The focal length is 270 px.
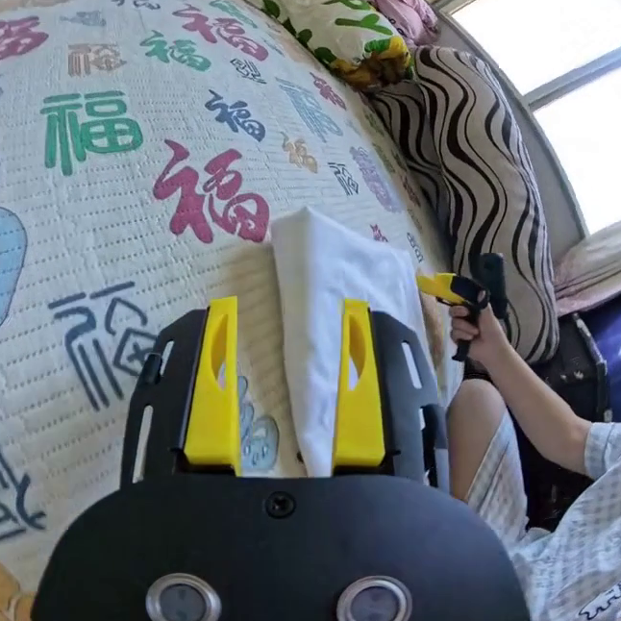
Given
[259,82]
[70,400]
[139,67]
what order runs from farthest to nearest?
1. [259,82]
2. [139,67]
3. [70,400]

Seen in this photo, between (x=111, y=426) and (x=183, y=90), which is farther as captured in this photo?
(x=183, y=90)

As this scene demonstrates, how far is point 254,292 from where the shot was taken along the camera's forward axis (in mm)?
228

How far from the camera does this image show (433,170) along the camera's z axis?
78.5 cm

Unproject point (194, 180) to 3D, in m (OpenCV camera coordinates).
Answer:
(-0.103, -0.116, 0.210)

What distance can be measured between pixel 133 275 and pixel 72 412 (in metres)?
0.098

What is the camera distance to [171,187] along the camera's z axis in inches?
7.59

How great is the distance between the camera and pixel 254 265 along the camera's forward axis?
9.23 inches

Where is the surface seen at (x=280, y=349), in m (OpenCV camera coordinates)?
(-0.026, 0.034, 0.232)

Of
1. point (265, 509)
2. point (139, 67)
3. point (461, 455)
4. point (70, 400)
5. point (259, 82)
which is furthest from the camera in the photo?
point (461, 455)

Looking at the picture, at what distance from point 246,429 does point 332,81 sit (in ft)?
2.880

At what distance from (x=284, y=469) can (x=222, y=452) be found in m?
0.171

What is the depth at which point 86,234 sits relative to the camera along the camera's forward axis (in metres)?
0.140

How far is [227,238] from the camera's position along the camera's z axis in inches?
8.68

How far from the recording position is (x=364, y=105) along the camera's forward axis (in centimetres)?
75.2

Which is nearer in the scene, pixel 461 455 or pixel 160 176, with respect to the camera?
pixel 160 176

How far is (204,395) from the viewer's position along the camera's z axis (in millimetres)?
75

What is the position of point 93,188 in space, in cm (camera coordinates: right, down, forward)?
(-16.1, -8.9, 14.7)

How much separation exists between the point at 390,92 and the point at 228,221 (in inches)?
38.61

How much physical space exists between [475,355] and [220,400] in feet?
1.542

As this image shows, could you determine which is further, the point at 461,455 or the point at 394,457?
the point at 461,455

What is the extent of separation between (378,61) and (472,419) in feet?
3.678

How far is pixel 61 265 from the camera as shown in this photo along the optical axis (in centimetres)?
12.4
